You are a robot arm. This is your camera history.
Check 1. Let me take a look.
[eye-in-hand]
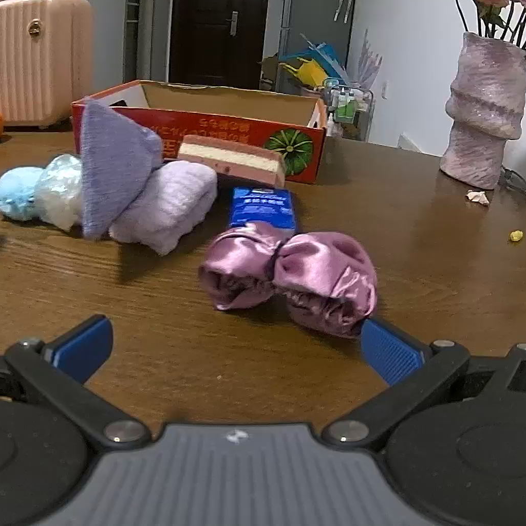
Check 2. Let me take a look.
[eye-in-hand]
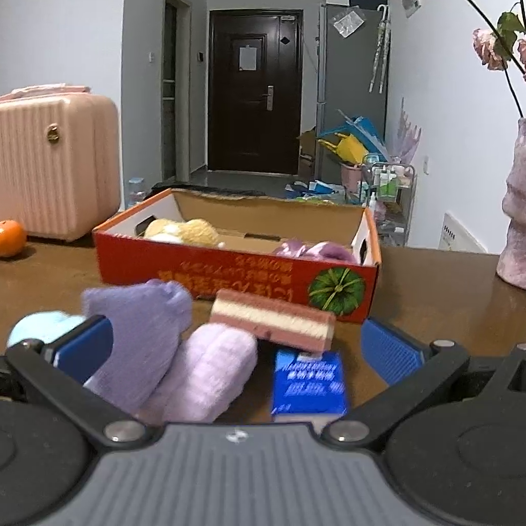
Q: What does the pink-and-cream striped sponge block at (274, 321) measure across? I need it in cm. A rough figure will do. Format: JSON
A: {"value_cm": 3}
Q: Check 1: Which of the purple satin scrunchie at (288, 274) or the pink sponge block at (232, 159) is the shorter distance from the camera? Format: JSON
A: {"value": "purple satin scrunchie"}
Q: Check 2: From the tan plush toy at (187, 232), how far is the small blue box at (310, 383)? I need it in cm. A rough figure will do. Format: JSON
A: {"value_cm": 29}
